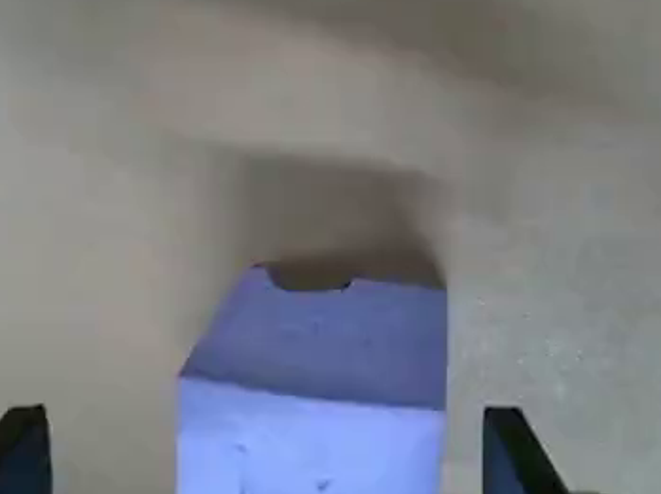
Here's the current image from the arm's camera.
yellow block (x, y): can't see any yellow block
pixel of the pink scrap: no pink scrap in this image
